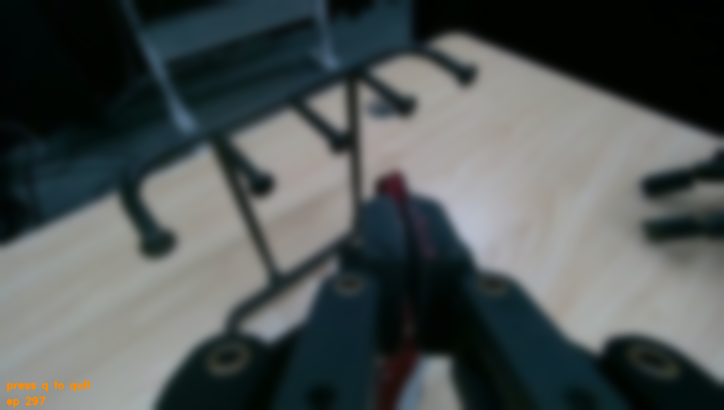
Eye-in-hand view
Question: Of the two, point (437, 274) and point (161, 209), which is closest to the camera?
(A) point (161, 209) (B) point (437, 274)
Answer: B

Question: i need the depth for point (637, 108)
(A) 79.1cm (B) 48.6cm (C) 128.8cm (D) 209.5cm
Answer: B

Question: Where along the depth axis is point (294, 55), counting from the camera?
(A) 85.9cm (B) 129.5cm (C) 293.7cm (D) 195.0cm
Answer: D

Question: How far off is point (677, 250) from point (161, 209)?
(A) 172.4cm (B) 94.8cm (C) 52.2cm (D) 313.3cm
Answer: C

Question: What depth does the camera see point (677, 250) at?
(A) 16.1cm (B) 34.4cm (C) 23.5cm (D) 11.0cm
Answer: B

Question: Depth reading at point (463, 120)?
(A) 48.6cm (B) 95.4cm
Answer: A

